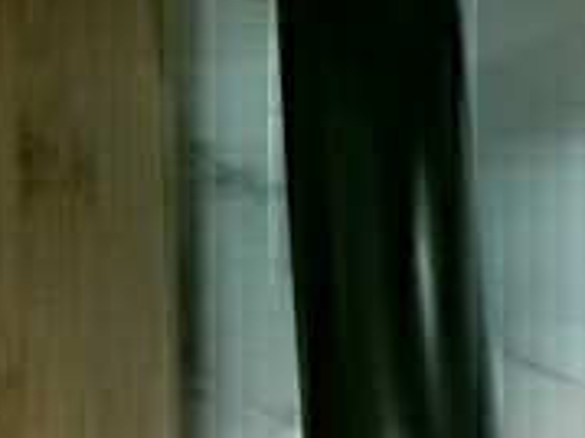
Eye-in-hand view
What's the depth of pixel [495, 50] in this frame? Around 7.9 inches
What's the depth to pixel [243, 318]? Around 8.0 inches
does the camera sit more than 17 inches from pixel [236, 403] No
Pixel [498, 351] — depth? Around 7.5 inches
Give me the depth of pixel [285, 233]. Around 8.1 inches
Tell me how far into the scene pixel [508, 233] sits, measured from the camera. Around 7.6 inches
I need the actual distance from pixel [243, 318] to pixel [223, 410], not the on-screen one. Around 0.7 inches
Quick one: depth of pixel [223, 410]? Around 7.9 inches
